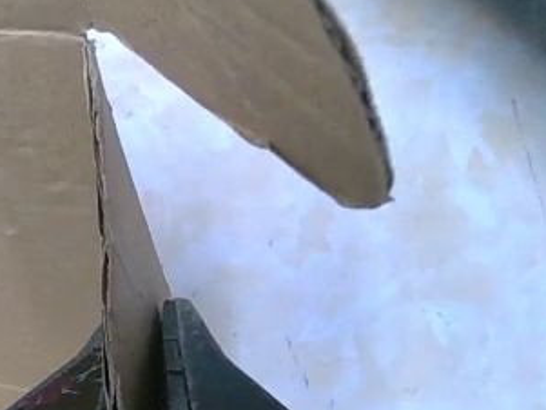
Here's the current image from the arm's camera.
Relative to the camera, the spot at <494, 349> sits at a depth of 0.315 meters.
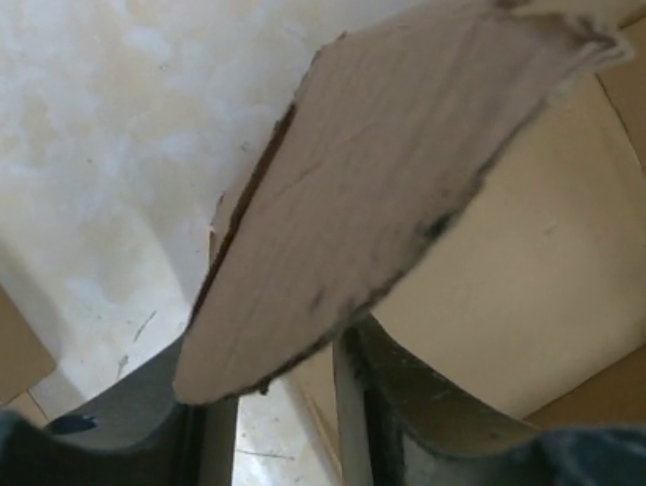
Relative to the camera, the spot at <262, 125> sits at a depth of 0.335 meters.
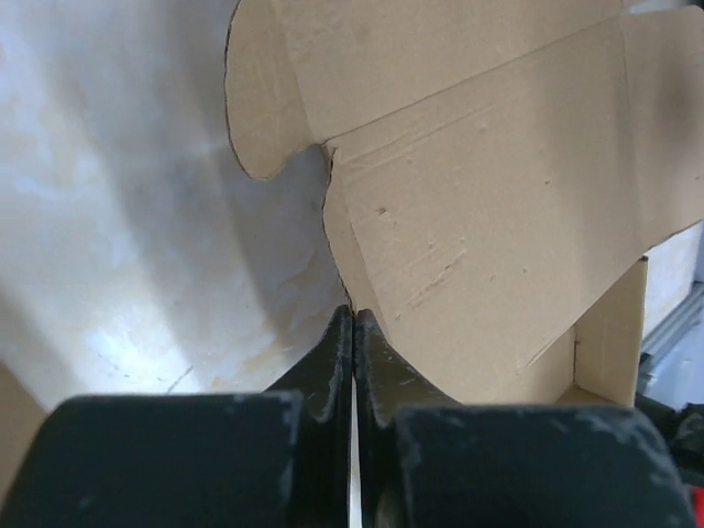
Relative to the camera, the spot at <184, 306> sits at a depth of 0.191 meters.
